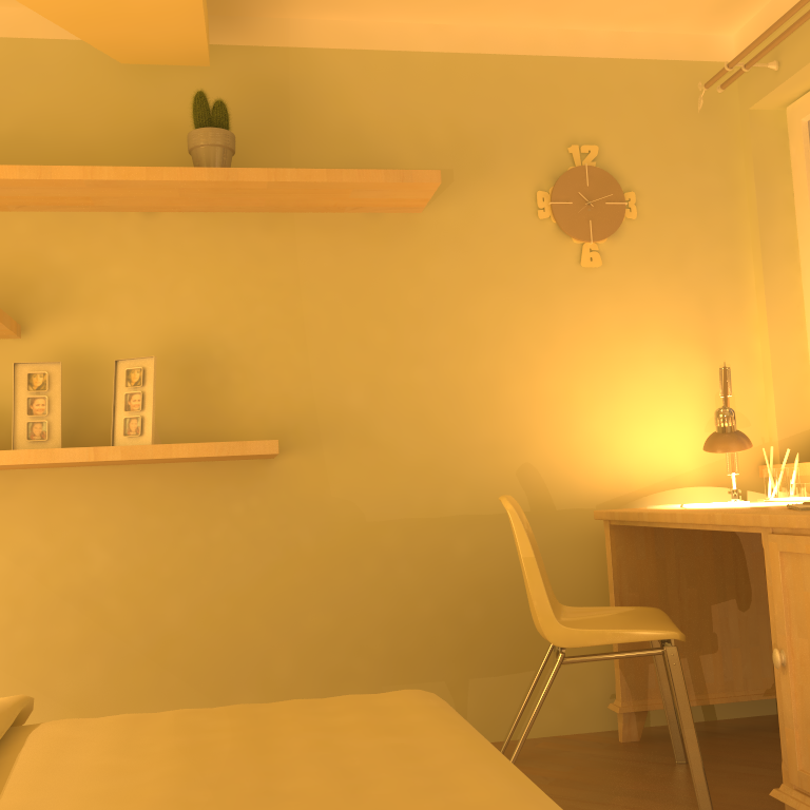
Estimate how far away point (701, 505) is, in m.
2.873
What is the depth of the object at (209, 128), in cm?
285.2
